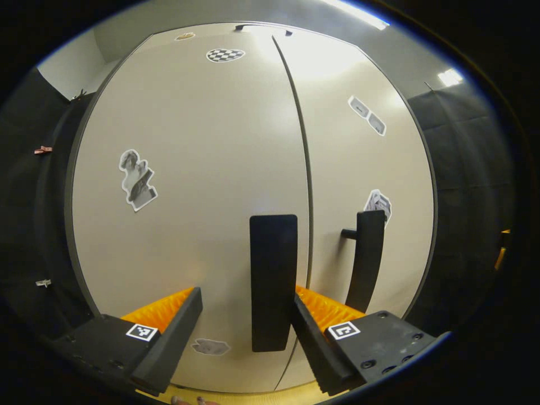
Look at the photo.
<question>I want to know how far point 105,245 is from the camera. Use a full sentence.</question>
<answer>In this image, the depth of point 105,245 is roughly 12.8 centimetres.</answer>
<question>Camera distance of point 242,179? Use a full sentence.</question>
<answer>The distance between the lens and point 242,179 is 16.1 centimetres.</answer>
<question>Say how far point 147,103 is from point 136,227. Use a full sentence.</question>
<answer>Point 147,103 and point 136,227 sit about 16.5 centimetres from each other.</answer>
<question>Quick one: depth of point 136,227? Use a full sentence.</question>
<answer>By my estimate, point 136,227 is 13.8 centimetres from the camera.</answer>
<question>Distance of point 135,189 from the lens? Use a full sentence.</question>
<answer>Measured from the camera, point 135,189 is 14.0 centimetres away.</answer>
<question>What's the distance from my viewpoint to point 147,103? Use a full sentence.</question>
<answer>Looking through the camera, point 147,103 is about 14.5 centimetres away.</answer>
